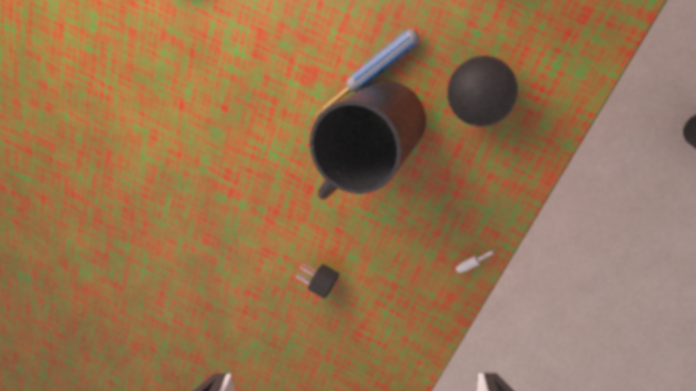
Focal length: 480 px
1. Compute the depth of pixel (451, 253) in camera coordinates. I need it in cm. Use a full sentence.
From the viewpoint of this photo, pixel (451, 253) is 47.2 cm away.
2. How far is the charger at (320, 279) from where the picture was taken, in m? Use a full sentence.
The charger at (320, 279) has a depth from the camera of 0.503 m.
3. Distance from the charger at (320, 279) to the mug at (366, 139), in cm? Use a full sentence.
Going straight from the mug at (366, 139) to the charger at (320, 279) covers 15.7 cm.
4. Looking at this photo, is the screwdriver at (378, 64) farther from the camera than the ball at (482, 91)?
Yes
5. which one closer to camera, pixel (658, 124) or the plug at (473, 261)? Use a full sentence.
Between pixel (658, 124) and the plug at (473, 261), the lens is nearest to the plug at (473, 261).
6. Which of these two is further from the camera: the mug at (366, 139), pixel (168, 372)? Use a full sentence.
Measured from the camera, the farther of the mug at (366, 139) and pixel (168, 372) is pixel (168, 372).
